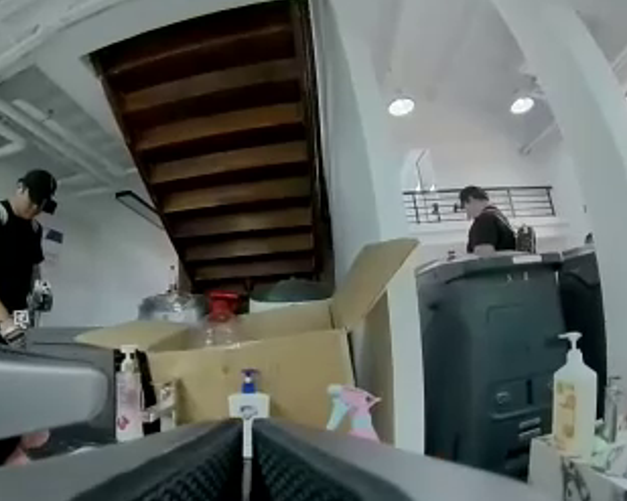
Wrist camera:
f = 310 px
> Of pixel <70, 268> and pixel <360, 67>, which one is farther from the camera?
Pixel <70, 268>
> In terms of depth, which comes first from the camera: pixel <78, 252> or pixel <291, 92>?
Pixel <291, 92>
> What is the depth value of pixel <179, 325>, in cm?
104 cm
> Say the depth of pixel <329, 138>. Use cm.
209 cm
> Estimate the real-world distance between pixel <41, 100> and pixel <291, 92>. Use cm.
177 cm
